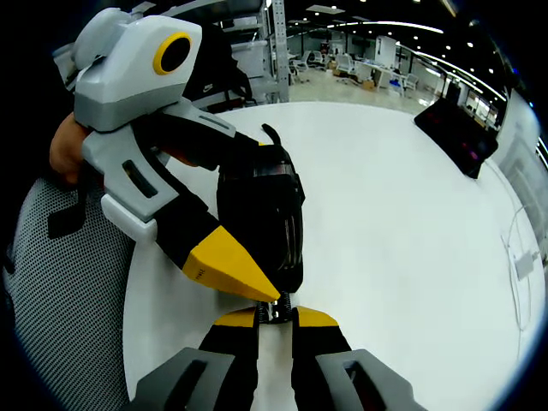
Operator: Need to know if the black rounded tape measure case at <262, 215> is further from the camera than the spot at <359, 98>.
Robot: no
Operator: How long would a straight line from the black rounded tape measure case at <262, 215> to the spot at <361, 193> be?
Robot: 143 mm
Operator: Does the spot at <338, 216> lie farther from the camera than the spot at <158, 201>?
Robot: yes
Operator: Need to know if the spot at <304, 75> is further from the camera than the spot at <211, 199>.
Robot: yes
